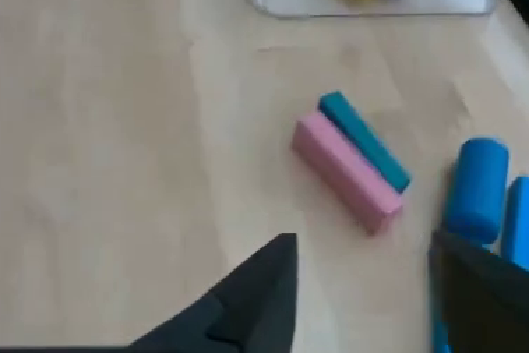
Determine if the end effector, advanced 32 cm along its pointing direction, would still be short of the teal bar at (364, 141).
No.
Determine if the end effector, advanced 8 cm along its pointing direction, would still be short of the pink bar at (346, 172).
Yes.
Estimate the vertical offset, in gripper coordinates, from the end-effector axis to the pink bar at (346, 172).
3.0 cm down.
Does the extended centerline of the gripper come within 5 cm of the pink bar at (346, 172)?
Yes.
